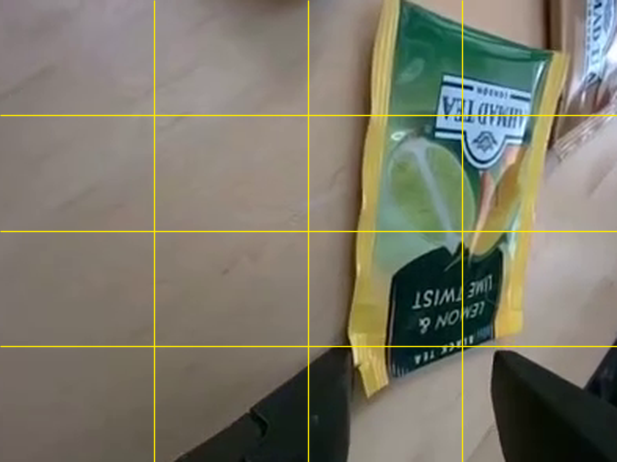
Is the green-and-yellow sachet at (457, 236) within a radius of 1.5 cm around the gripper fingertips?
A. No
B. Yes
A.
